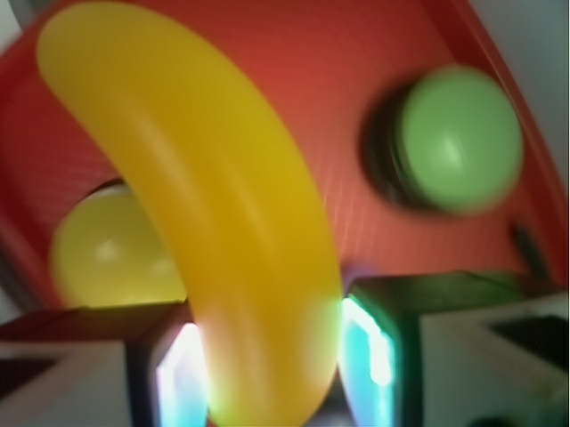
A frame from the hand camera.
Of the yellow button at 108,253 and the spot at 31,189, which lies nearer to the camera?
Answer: the yellow button at 108,253
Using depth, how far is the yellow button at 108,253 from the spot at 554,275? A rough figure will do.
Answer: 277 mm
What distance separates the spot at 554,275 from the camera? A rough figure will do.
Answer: 183 mm
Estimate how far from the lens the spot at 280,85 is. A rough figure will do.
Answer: 164 mm
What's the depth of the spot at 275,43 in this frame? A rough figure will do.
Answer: 161 mm
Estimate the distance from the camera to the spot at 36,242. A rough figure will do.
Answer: 156 mm
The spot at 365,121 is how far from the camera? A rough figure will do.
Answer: 169 mm
